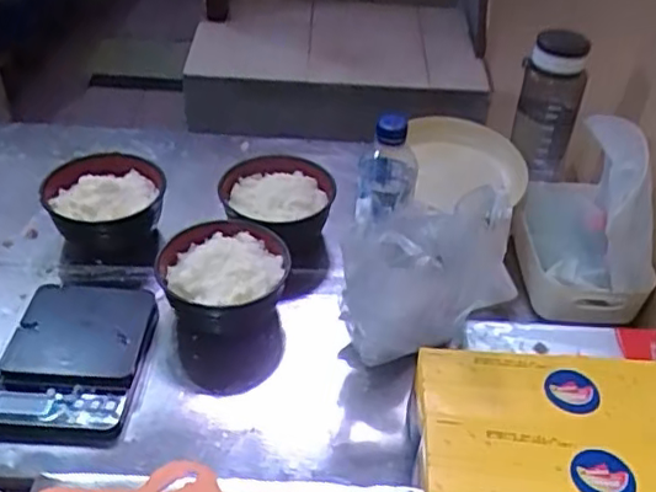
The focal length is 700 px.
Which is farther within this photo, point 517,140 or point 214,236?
point 517,140

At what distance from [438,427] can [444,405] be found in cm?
4.1

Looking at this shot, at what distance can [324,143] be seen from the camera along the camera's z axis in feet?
3.506

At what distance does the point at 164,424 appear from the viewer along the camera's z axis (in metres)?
0.702

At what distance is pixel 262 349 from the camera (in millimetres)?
738

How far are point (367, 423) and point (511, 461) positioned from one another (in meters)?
0.250

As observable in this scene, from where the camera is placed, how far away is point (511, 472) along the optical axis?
0.556m

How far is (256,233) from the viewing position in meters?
0.809

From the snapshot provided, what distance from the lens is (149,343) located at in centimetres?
77.1

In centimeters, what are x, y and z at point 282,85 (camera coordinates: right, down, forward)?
(-10.7, -38.0, 166.6)

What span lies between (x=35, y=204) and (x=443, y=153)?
1.764 ft

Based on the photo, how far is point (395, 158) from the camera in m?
0.746

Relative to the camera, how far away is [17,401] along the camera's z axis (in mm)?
687

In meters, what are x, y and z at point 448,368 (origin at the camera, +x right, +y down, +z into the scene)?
(0.113, 0.115, 0.657)

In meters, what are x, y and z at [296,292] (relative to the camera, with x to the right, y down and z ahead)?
(-0.038, 0.055, 0.840)

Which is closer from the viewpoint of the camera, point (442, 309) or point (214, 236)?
point (442, 309)

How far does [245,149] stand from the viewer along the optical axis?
103.4 centimetres

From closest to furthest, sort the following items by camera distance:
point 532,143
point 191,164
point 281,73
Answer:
point 532,143 → point 191,164 → point 281,73

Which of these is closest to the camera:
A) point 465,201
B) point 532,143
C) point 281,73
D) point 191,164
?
point 465,201

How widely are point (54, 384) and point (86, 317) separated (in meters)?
0.095

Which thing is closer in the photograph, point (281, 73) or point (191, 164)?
point (191, 164)

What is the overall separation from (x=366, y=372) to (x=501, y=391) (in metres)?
0.165

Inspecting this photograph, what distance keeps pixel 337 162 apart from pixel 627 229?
0.443 metres
